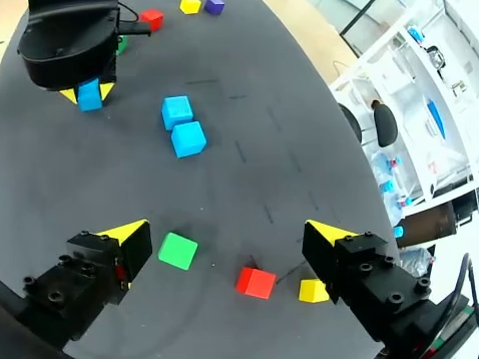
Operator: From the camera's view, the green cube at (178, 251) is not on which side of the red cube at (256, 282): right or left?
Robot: Right.
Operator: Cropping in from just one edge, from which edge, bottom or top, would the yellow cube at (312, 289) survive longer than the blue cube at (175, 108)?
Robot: Top.
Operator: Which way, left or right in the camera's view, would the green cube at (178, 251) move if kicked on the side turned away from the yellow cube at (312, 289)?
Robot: Right.
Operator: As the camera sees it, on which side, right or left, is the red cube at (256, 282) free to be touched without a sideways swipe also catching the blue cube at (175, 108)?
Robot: Right.
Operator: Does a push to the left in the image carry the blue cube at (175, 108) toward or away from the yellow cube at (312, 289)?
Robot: Away from.
